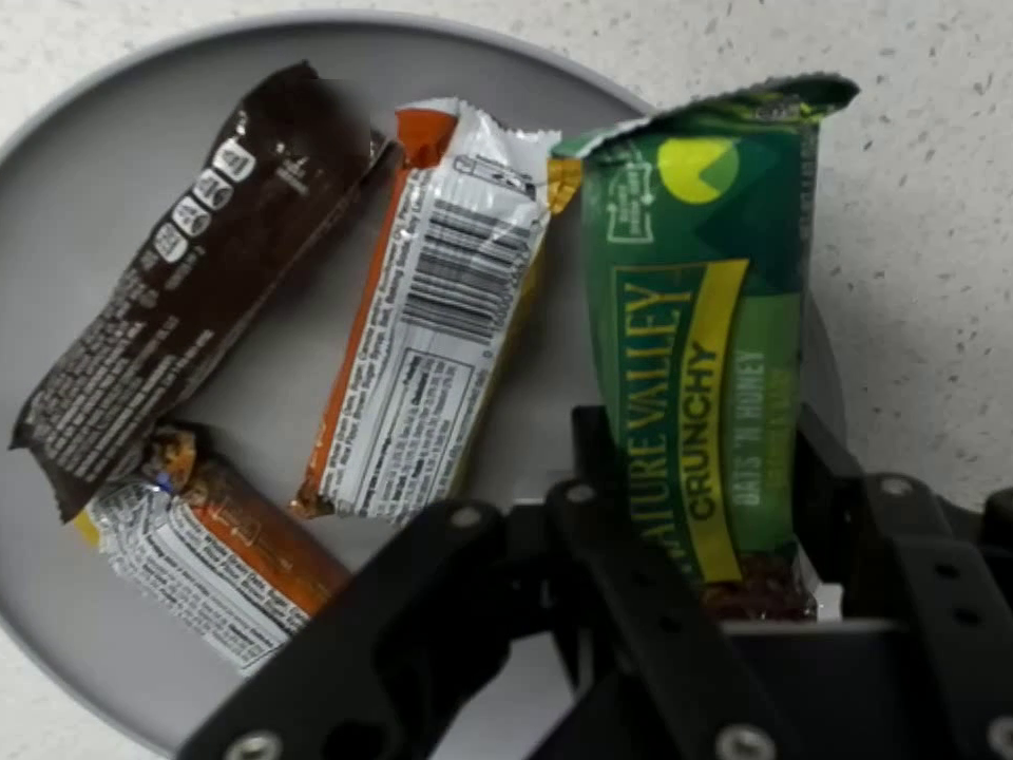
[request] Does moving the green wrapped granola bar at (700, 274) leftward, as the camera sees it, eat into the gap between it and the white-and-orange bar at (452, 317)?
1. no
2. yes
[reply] 2.
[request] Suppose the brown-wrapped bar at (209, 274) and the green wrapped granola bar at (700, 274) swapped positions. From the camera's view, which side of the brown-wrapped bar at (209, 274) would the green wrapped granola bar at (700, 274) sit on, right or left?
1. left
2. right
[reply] 1.
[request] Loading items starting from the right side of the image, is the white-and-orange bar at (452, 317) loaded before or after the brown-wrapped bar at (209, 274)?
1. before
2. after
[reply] 1.
